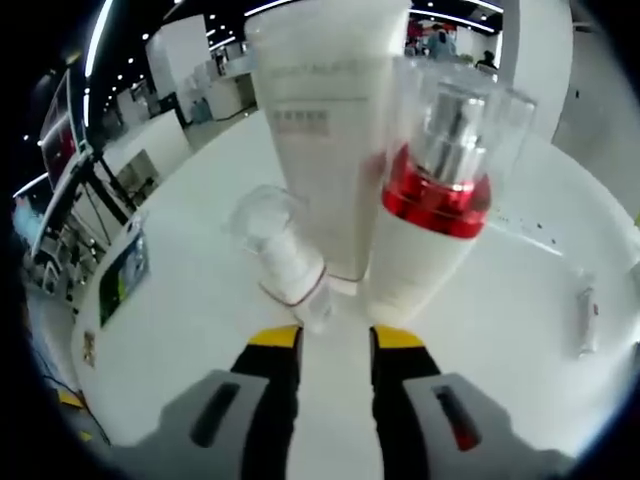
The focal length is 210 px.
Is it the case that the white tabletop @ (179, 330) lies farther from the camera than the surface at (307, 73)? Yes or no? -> Yes
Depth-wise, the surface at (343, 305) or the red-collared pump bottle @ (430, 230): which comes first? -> The red-collared pump bottle @ (430, 230)
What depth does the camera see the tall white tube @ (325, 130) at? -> 2.6 inches
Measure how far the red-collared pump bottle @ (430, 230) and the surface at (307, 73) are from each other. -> 2.5 inches
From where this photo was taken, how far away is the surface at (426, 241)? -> 2.6 inches
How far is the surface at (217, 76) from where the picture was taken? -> 93.1 inches
